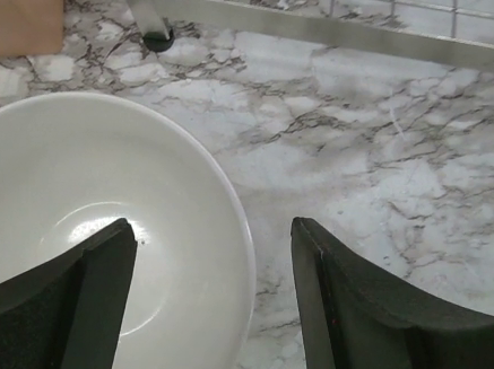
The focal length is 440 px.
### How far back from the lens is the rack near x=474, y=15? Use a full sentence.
The depth of the rack near x=474, y=15 is 0.323 m.

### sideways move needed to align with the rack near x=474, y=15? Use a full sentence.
Measured left/right from the fingertips, the rack near x=474, y=15 sits 0.186 m to the right.

